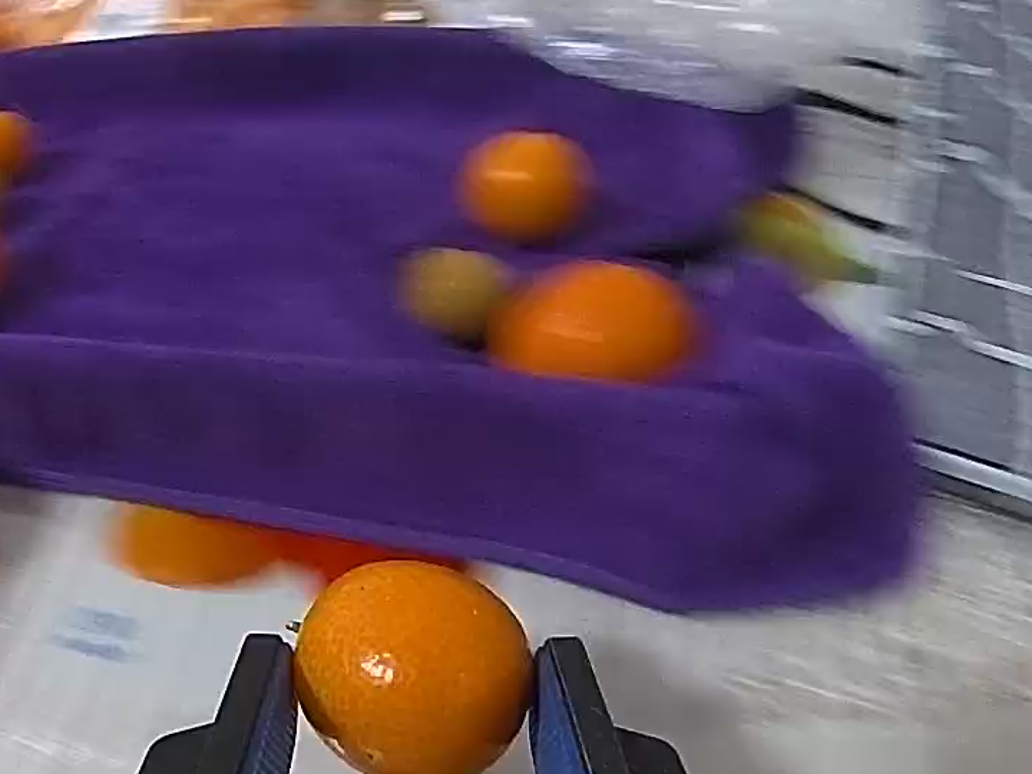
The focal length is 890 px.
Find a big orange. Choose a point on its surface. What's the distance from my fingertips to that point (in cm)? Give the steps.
Where the fingertips would meet: pixel (420, 680), depth ≈ 12.9 cm
Big orange: pixel (414, 661), depth ≈ 10.7 cm
Forward = object depth − fingertip depth = 10.7 − 12.9 = -2.2 cm
Right of the fingertips ≈ -0.1 cm
Down from the fingertips ≈ -0.9 cm
Distance = √(forward² + right² + down²) = √((-2.2)² + (-0.1)² + (-0.9)²) = 2.4 cm
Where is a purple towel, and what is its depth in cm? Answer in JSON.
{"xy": [128, 376], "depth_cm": 17.2}
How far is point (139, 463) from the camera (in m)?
0.18
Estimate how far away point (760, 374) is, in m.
0.15
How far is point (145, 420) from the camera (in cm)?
17.7
